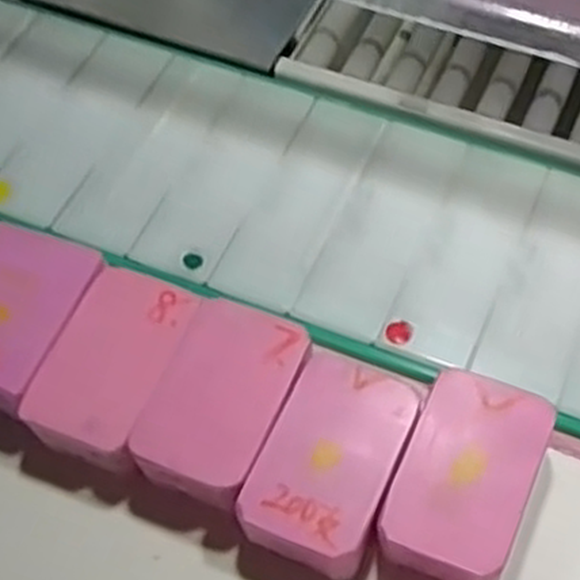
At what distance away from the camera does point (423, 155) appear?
41.0 cm

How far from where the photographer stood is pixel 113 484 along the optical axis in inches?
13.69

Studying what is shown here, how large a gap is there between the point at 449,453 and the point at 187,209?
164 mm

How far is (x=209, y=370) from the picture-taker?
0.339 metres

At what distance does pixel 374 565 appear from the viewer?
32.0 cm

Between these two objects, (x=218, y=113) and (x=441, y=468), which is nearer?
(x=441, y=468)

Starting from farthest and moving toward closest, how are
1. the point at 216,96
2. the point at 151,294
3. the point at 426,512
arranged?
the point at 216,96 > the point at 151,294 > the point at 426,512

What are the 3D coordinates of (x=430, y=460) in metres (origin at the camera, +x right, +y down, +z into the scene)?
(0.049, 0.060, 0.312)

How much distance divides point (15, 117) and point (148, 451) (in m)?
0.194

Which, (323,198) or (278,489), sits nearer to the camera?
(278,489)

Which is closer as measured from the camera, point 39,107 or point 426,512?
point 426,512

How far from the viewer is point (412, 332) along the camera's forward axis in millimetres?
364

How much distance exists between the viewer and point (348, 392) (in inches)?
12.94

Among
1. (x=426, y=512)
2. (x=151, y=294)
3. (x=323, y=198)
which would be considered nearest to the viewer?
(x=426, y=512)

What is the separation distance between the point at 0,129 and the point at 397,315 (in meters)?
0.206

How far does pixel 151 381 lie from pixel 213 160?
0.404 ft

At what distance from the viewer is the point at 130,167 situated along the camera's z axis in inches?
16.57

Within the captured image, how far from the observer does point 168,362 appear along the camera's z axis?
34.3 cm

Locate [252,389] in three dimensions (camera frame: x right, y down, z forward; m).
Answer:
(-0.013, 0.037, 0.332)

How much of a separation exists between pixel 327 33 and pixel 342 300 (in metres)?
0.165

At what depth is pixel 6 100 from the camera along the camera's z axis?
0.450 m

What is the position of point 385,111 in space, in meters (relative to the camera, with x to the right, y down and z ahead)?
(0.045, -0.083, 0.433)
